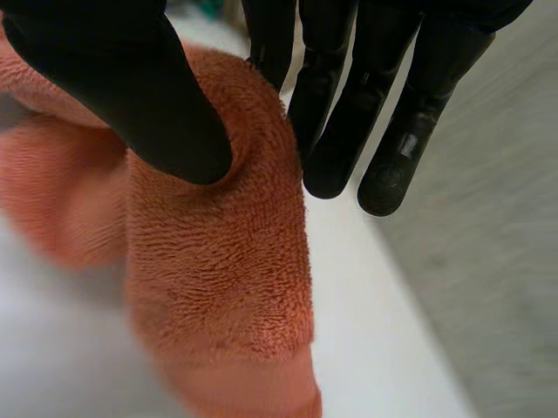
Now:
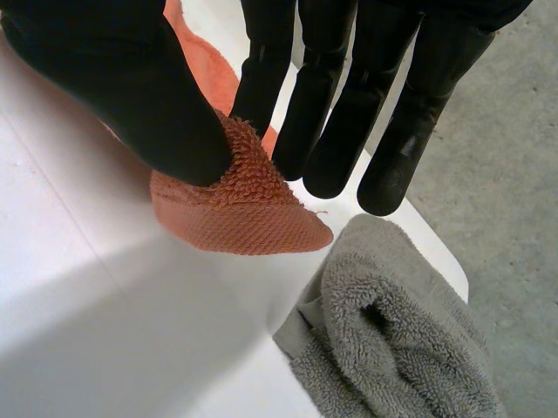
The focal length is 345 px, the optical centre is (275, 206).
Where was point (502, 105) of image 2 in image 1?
out of view
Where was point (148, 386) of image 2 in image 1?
out of view
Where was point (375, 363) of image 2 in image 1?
out of view
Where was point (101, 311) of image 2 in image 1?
out of view
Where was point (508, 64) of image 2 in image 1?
out of view
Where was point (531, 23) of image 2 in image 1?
out of view
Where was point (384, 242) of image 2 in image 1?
out of view
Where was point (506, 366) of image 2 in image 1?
out of view
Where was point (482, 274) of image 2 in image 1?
out of view
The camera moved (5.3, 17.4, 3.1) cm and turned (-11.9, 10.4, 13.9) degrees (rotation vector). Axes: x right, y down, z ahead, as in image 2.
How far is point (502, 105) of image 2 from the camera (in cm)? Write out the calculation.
Same point in image 1: out of view, so can't triangulate
Depth ~ 52.5 cm
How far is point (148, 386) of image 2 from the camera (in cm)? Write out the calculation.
Same point in image 1: out of view, so can't triangulate
Depth ~ 16.3 cm
